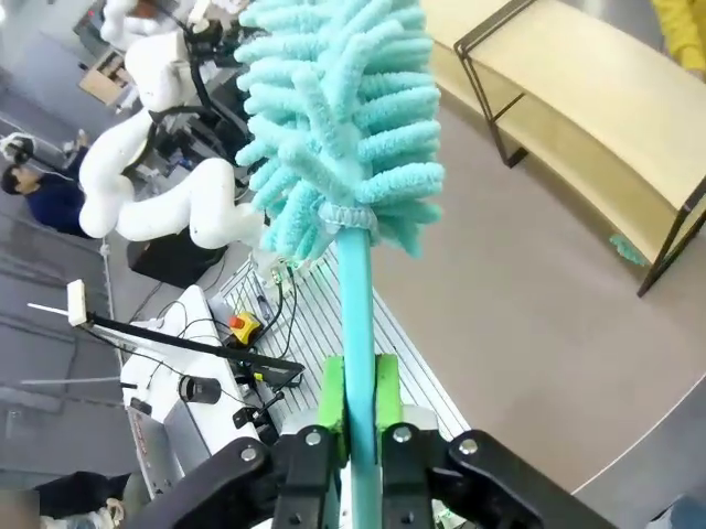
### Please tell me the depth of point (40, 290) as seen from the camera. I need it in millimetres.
about 3222 mm

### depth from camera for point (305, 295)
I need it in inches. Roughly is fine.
about 47 in

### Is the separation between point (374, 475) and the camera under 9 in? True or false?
true

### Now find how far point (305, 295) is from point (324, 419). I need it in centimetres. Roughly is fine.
about 109 cm

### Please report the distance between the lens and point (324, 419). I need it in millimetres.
about 109 mm

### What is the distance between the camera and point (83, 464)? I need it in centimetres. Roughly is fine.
about 238 cm

